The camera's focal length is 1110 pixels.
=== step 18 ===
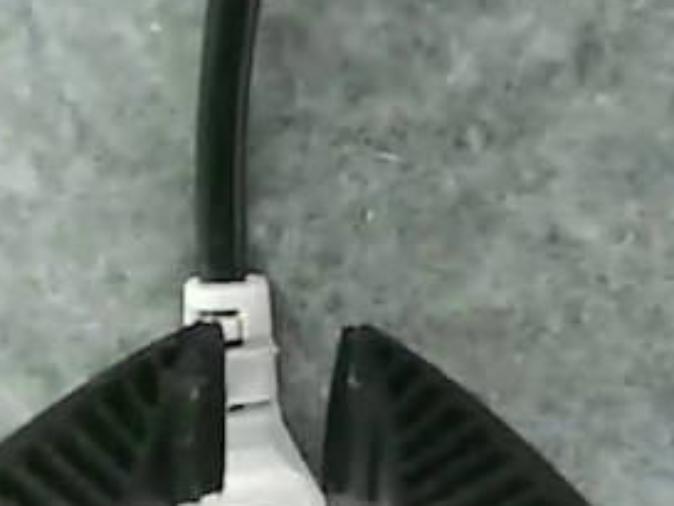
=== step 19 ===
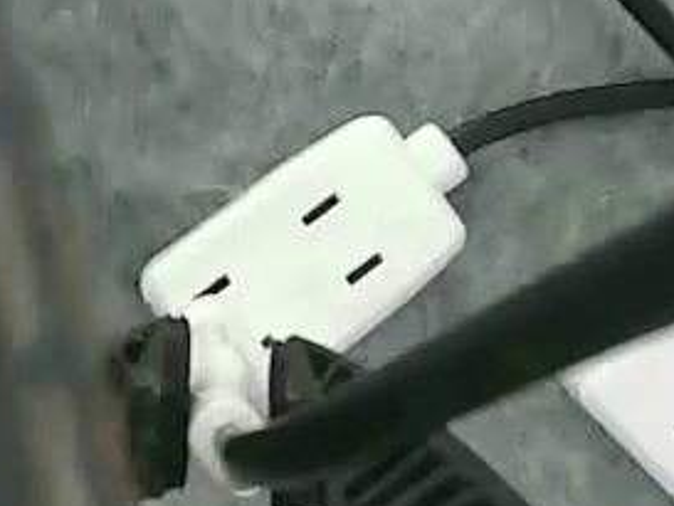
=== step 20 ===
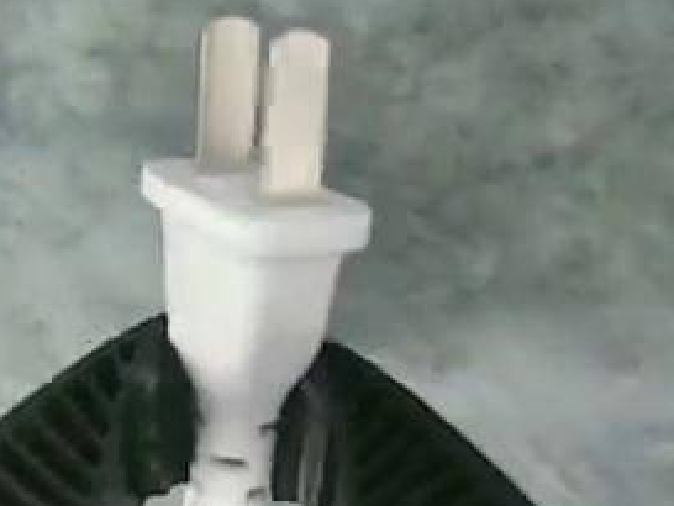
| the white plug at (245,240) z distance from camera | 10 centimeters |
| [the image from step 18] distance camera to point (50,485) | 10 centimeters |
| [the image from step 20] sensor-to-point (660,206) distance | 12 centimeters |
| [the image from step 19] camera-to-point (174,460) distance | 12 centimeters |
